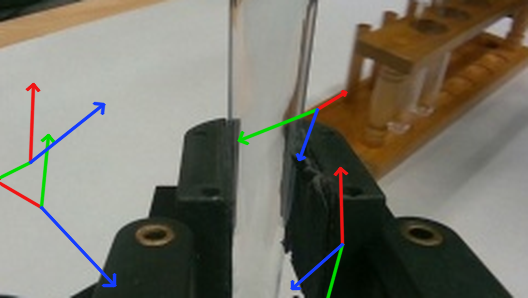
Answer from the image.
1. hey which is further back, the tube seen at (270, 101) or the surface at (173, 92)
Of the two, the tube seen at (270, 101) and the surface at (173, 92), the farther is the surface at (173, 92).
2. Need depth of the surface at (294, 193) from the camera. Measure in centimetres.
The camera is separated from the surface at (294, 193) by 9.0 centimetres.
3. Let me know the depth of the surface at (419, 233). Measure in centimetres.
In camera coordinates, the surface at (419, 233) has a depth of 7.6 centimetres.
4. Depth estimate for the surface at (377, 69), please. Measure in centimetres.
The surface at (377, 69) has a depth from the camera of 33.9 centimetres.
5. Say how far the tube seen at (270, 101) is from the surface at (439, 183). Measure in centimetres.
The direct distance between the tube seen at (270, 101) and the surface at (439, 183) works out to 26.4 centimetres.
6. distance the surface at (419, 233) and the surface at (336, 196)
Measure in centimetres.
From the surface at (419, 233) to the surface at (336, 196) it is 1.4 centimetres.
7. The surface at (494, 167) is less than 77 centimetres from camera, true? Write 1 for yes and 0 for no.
1
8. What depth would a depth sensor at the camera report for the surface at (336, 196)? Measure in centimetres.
From the viewpoint of this photo, the surface at (336, 196) is 7.6 centimetres away.
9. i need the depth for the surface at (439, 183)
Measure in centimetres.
The surface at (439, 183) appears at a camera distance of 31.2 centimetres.
